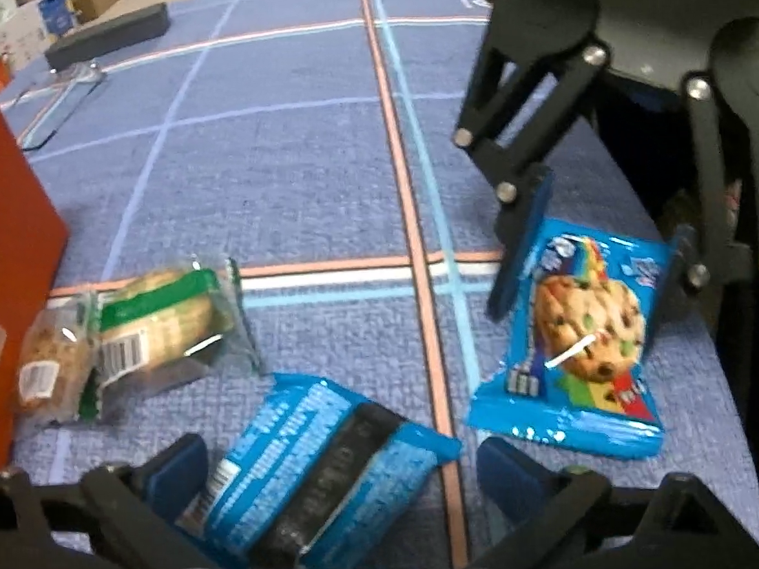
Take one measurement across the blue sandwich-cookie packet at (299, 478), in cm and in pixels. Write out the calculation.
True size ≈ 5.4 cm
Endpoints: (232, 447), (393, 522)
Size in pixels = √((393 - 232)² + (522 - 447)²) = 178 px
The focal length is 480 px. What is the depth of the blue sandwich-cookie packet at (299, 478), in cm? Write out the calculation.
Depth = focal length · true size / size in pixels = 480 · 5.4 / 178 = 14.6 cm
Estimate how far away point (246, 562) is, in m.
0.123
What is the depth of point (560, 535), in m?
0.071
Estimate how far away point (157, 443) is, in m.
0.170
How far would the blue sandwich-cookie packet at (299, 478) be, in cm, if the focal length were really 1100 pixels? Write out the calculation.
Depth = focal length · true size / size in pixels = 1100 · 5.4 / 178 = 33.4 cm
